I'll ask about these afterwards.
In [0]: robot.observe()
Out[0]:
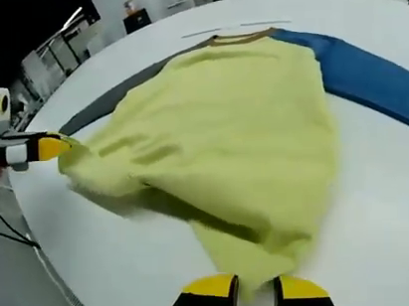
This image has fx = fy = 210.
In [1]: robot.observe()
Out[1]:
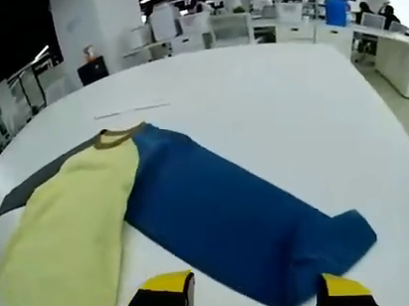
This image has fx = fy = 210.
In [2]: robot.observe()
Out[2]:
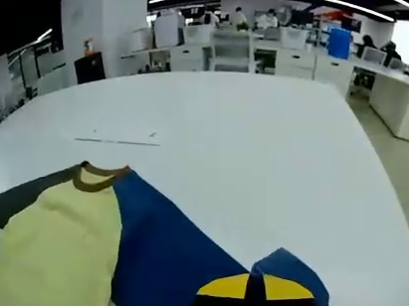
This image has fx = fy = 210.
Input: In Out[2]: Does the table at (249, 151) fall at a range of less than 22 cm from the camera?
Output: no
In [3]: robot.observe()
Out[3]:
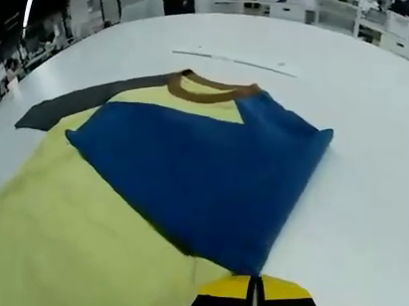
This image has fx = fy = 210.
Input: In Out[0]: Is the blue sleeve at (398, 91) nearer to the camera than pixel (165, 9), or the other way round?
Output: Going with the blue sleeve at (398, 91).
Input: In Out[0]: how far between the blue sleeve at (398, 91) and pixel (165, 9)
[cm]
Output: ~309.0 cm
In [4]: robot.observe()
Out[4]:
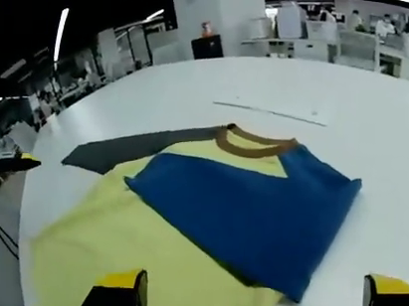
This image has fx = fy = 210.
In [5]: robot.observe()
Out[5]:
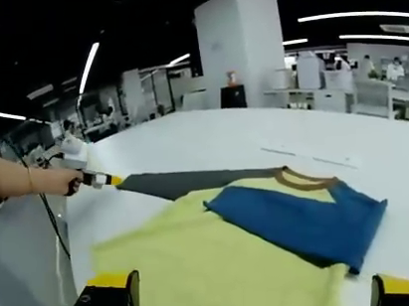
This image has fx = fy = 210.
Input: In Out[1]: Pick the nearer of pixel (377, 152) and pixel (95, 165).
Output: Pixel (377, 152), I think.
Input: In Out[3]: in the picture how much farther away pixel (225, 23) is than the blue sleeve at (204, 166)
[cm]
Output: My estimate is 50.9 cm.
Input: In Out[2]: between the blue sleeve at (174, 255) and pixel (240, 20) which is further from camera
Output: I'd go with pixel (240, 20).
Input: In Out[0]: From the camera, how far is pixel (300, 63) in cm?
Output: Somewhere near 21.2 cm.
